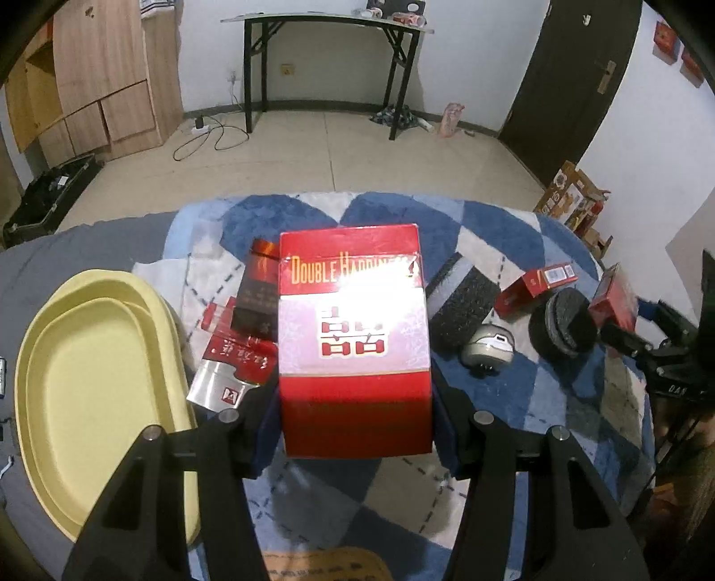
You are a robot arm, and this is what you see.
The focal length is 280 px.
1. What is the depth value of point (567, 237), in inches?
13.6 in.
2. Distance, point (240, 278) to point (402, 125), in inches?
66.8 in.
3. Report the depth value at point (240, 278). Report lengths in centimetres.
24.0 cm.
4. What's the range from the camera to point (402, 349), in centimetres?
9.5 cm.
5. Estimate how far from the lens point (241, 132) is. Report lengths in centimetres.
124.6 cm.
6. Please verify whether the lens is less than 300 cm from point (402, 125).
Yes.
